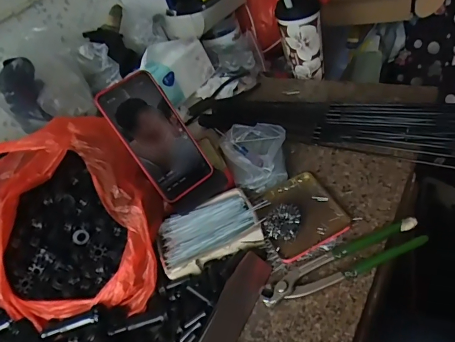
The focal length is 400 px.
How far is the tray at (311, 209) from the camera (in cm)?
52.8
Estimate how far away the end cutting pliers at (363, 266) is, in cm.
45.6
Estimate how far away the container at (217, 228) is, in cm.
50.7
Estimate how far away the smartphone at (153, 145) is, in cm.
51.4
